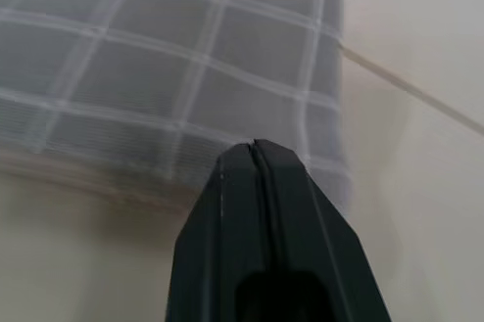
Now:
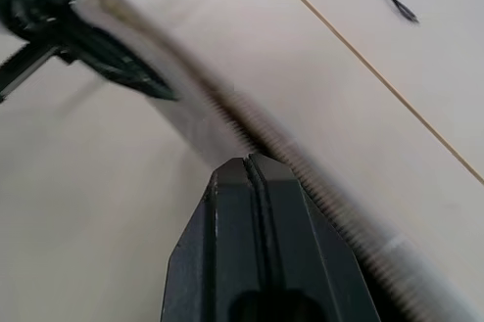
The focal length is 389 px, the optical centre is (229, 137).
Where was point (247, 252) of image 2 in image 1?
on the gripper
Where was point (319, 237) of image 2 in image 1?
on the gripper
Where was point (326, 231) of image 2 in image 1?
on the gripper
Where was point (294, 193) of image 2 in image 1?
on the gripper
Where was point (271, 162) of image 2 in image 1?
on the gripper
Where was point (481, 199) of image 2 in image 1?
out of view
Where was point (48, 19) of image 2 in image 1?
out of view
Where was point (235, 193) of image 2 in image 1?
on the gripper
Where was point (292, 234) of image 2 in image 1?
on the gripper
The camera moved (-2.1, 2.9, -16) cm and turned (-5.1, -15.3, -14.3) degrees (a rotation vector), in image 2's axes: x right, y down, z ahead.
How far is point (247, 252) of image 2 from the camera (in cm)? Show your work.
Same point in image 1: it moves with the camera, so can't triangulate
Depth ≈ 6.1 cm
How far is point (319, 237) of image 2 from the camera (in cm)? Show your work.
Same point in image 1: it moves with the camera, so can't triangulate
Depth ≈ 6.6 cm
